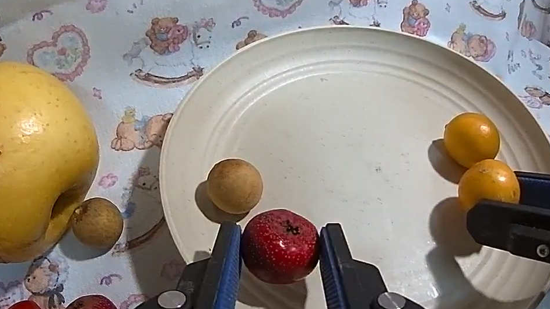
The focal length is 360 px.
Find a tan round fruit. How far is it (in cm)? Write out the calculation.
Pixel: (234, 186)
Opposite edges: (211, 169), (258, 203)
Span in the image = √((258 − 211)² + (203 − 169)²) = 58 px
Physical span ≈ 2.4 cm
Distance from the camera = focal length × physical span / span in the image = 360 × 2.4 / 58 = 14.9 cm
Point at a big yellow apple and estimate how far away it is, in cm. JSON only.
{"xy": [4, 159], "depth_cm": 9.6}
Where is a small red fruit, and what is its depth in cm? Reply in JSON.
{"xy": [279, 246], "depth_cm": 11.0}
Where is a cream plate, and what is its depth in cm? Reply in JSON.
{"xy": [336, 77], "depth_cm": 21.2}
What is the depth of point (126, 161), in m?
0.184
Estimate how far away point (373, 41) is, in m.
0.218
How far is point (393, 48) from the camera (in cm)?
21.6
